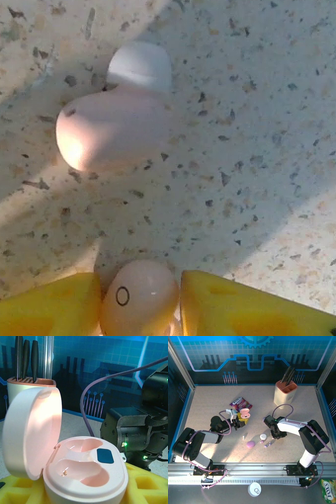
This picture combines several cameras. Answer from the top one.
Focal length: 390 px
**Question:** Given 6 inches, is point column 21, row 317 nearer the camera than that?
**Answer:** Yes

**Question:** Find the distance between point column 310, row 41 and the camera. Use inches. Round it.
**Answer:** ~4 inches

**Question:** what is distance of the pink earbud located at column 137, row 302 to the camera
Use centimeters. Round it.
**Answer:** ~9 centimeters

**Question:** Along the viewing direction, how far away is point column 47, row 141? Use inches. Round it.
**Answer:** ~3 inches

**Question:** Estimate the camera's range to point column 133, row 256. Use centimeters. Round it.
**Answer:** ~9 centimeters

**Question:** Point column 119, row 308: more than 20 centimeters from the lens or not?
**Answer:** No

